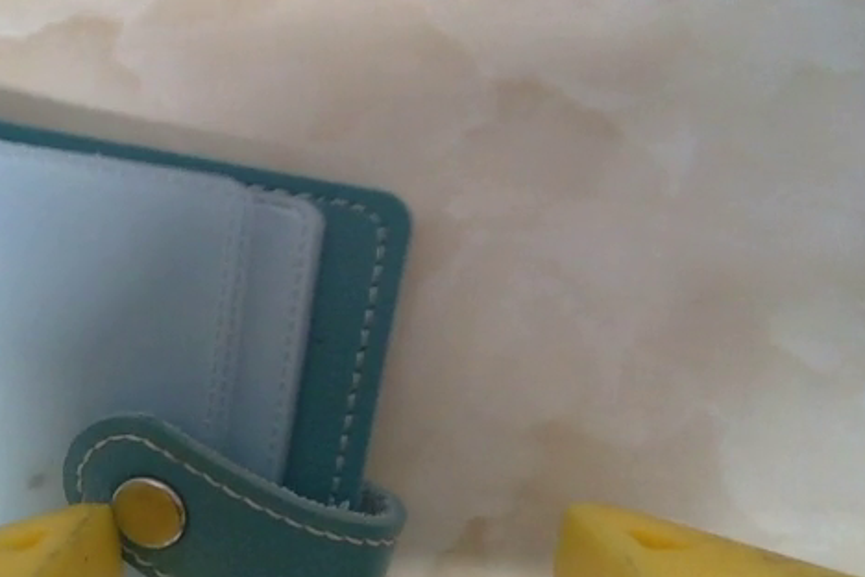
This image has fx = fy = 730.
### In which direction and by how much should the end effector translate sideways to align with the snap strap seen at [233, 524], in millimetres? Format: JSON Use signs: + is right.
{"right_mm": -13}

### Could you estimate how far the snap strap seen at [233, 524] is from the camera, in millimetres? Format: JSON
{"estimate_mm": 90}

